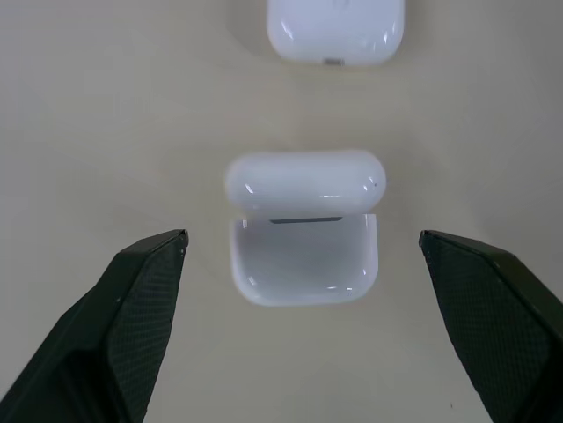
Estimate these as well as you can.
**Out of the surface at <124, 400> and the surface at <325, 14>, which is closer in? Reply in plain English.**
Going with the surface at <124, 400>.

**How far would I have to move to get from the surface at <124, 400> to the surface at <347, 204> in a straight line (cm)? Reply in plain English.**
I get 6.8 cm.

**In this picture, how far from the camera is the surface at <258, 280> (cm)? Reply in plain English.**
Estimated at 11.0 cm.

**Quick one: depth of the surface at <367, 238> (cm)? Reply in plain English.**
11.2 cm from the camera.

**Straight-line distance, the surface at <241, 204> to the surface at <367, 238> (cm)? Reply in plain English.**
Somewhere around 4.2 cm.

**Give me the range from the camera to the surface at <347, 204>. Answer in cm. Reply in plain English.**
9.6 cm or so.

